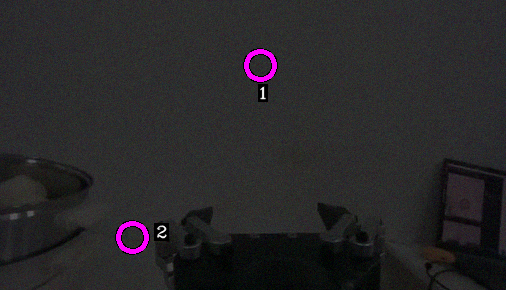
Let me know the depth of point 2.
Looks like 660 millimetres.

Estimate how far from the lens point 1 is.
Around 648 millimetres.

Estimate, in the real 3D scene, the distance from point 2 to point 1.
Just about 542 millimetres.

